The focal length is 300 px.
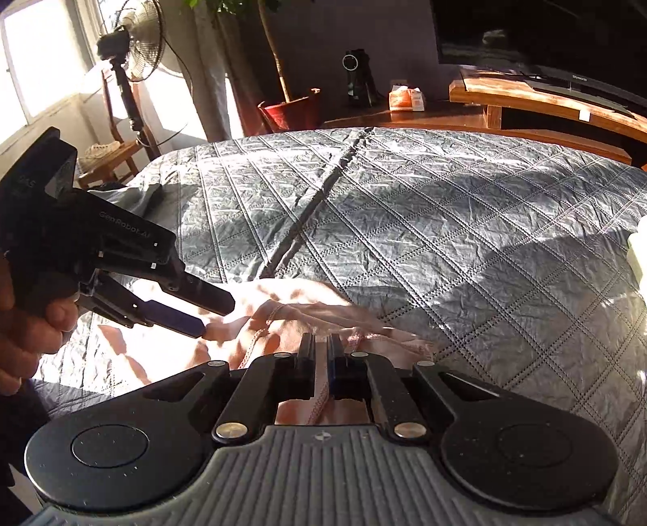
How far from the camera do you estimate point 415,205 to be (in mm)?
414

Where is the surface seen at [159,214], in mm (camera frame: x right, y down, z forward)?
(-327, -113, 533)

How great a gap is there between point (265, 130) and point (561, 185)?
1207 millimetres

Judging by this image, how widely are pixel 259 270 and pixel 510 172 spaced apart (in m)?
0.441

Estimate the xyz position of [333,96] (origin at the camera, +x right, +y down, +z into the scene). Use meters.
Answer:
(0.042, -0.773, 1.178)

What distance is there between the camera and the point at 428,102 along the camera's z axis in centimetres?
109.2

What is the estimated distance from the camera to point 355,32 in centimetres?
94.5

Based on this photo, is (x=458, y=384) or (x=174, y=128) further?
(x=174, y=128)

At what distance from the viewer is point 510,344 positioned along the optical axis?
0.783 ft

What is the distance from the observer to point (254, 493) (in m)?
0.039

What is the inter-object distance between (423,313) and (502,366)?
96mm

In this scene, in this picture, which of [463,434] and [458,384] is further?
[458,384]

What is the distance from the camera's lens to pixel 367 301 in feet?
1.031

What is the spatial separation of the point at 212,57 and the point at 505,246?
1.332 meters

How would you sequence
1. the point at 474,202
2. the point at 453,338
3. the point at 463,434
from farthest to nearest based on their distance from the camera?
1. the point at 474,202
2. the point at 453,338
3. the point at 463,434

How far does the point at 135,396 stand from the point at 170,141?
1.636 meters

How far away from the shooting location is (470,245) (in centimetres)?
33.7

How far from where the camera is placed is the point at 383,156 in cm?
54.1

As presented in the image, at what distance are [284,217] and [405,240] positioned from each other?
0.190 m

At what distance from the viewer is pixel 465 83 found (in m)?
0.833

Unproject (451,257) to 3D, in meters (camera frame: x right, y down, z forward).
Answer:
(0.149, -0.016, 0.332)

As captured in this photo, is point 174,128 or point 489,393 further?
point 174,128

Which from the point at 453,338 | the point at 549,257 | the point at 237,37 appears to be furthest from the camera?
the point at 237,37
